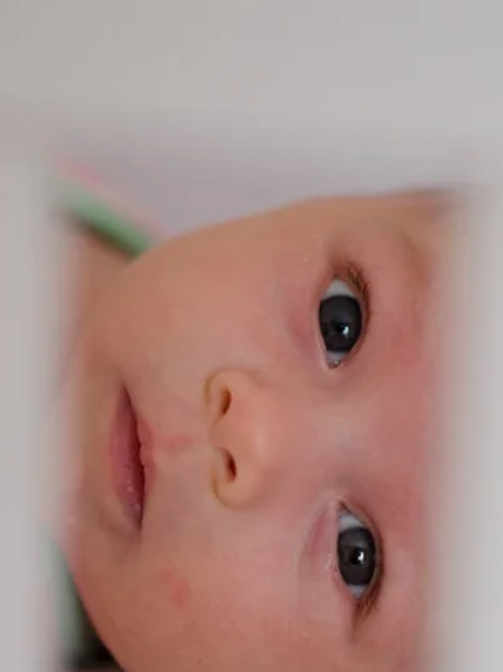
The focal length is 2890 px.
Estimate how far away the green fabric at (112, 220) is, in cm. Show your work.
Edges: (62, 189), (149, 247)
Actual size ≈ 2.2 cm
Size in the image = √((149 - 62)² + (247 - 189)²) = 105 px
Distance = focal length · actual size / size in the image = 2890 · 2.2 / 105 = 60.6 cm
